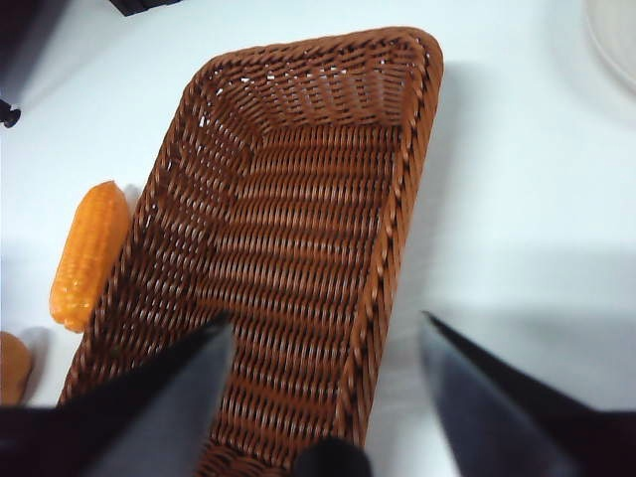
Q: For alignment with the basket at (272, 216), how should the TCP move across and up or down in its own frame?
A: The gripper should go 0.04 metres to the left and 0.04 metres down.
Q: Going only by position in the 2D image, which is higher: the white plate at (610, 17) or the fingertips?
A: The white plate at (610, 17) is higher in the 2D image.
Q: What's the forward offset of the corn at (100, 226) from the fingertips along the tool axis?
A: 0.24 metres in the pointing direction.
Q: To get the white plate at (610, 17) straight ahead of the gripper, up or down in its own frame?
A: You'd move up.
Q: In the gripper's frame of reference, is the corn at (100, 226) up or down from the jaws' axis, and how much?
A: The up/down offset of the corn at (100, 226) from the tool axis, in gripper coordinates, is 0.05 metres down.
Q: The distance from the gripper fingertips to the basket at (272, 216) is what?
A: Something like 0.23 metres.
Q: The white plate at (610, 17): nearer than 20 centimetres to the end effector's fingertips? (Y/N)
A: N
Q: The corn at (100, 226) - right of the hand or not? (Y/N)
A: N
